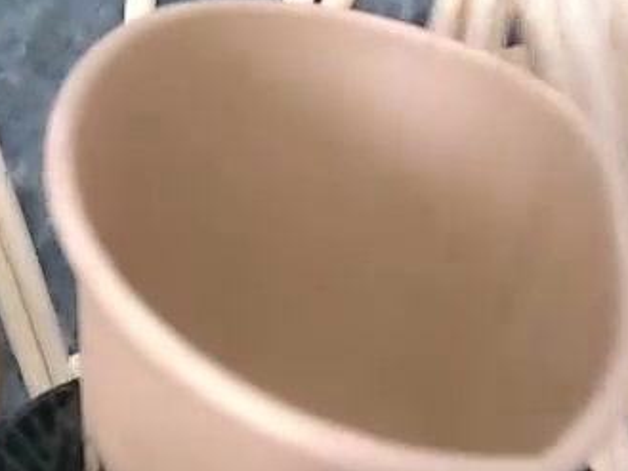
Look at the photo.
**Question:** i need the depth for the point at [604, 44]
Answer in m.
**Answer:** Approximately 0.176 metres

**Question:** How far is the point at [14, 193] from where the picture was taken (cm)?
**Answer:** Approximately 17.6 centimetres

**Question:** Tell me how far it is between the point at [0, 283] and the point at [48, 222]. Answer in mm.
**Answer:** Approximately 17 millimetres

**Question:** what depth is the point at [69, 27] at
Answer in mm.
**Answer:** Approximately 169 millimetres

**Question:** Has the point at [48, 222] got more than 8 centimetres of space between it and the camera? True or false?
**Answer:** True

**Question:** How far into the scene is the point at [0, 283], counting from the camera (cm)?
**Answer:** Approximately 18.0 centimetres

